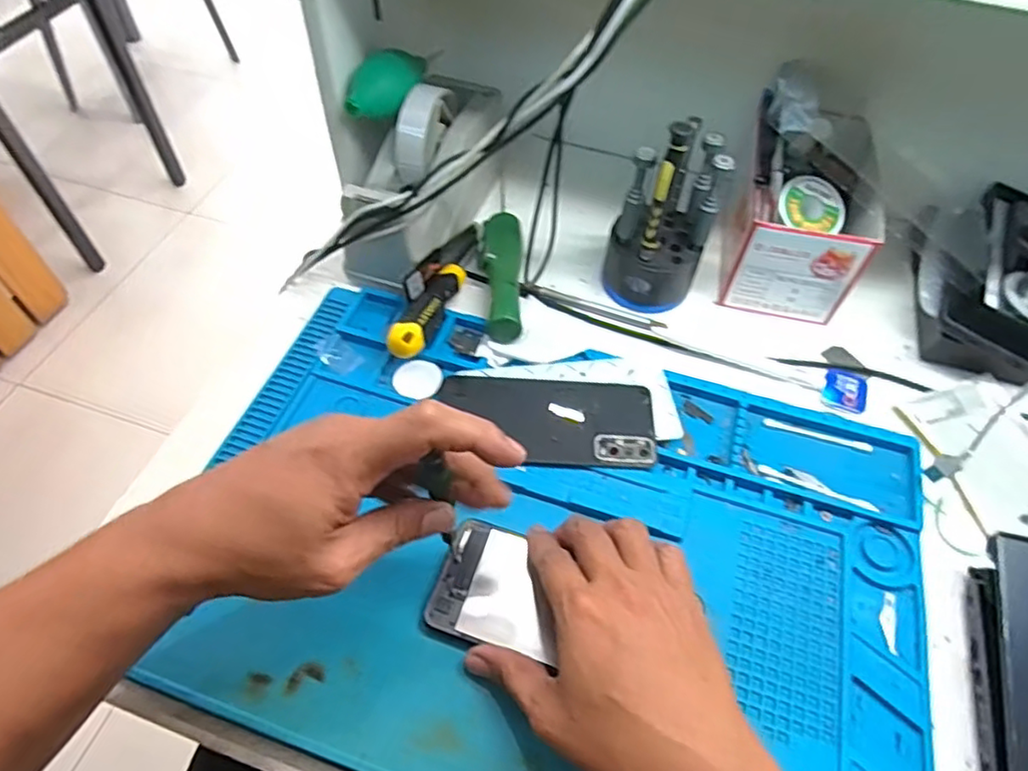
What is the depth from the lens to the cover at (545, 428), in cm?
46.3
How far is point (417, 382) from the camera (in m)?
0.483
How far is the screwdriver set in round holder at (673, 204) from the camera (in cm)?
50.3
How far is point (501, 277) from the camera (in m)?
0.528
